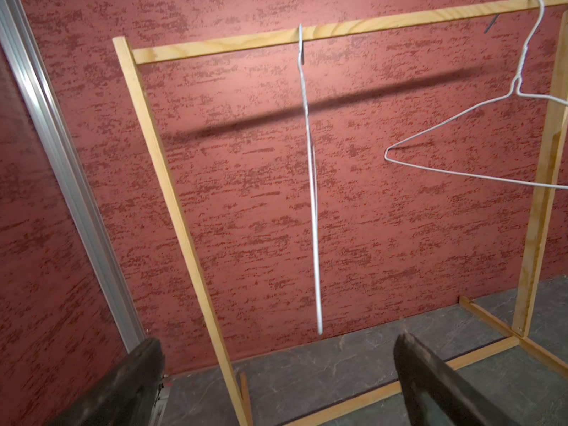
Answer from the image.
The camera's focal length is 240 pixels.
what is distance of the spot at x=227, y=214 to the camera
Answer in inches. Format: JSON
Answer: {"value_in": 20.3}
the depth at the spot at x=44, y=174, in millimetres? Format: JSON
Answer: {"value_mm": 404}
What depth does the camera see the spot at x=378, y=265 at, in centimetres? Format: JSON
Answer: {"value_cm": 60.2}
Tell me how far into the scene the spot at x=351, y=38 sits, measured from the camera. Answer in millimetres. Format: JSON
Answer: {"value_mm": 452}
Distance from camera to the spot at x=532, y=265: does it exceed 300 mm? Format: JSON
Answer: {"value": true}
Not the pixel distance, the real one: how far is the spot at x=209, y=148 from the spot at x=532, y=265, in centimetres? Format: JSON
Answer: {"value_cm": 66.2}
